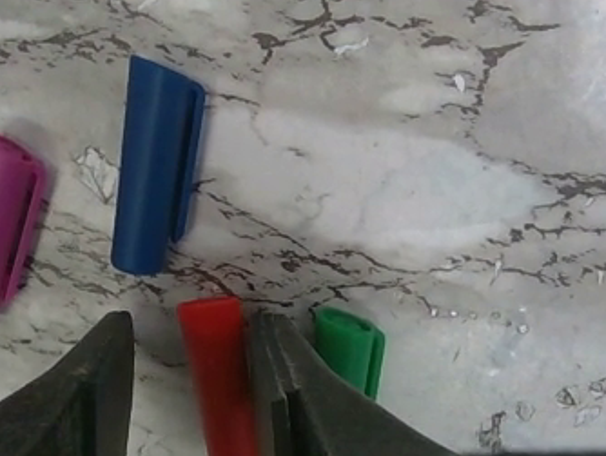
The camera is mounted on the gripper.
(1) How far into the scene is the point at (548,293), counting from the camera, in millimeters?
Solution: 148 millimeters.
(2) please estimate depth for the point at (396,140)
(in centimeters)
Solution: It's about 14.1 centimeters away.
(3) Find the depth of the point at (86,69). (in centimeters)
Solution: 13.8 centimeters from the camera.
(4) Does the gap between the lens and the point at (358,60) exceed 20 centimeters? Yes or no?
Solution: no
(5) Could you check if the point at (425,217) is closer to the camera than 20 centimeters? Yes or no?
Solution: yes
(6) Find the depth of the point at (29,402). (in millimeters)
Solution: 91 millimeters, roughly.
